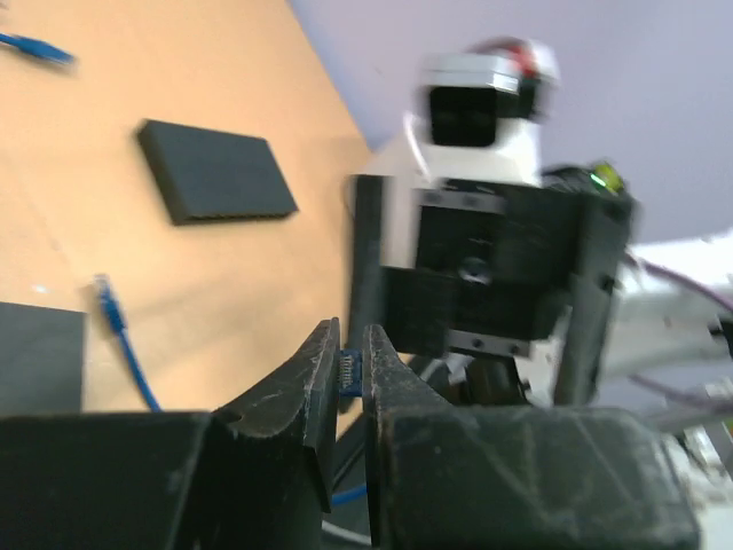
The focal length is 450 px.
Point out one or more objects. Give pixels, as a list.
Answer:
- blue plug [351,369]

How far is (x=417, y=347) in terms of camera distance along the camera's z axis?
0.875 feet

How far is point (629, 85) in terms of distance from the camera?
0.657 meters

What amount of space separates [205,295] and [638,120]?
65.9cm

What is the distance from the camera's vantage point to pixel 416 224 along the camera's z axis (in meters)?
0.260

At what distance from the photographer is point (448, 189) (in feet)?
0.829

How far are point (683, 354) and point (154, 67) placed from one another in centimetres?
62.3

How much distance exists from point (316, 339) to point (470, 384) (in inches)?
18.09

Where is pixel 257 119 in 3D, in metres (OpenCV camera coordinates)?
(-0.146, -0.211, 0.582)

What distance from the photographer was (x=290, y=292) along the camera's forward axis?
49.3 cm

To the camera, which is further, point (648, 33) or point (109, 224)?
point (648, 33)

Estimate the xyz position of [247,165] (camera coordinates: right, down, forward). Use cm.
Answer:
(-13.2, -12.6, 48.5)

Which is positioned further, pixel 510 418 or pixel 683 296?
pixel 683 296

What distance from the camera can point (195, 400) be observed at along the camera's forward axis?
355 millimetres

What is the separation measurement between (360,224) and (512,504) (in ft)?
0.709

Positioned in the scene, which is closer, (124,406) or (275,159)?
(124,406)

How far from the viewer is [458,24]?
0.736m

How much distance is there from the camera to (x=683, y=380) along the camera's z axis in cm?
72.9
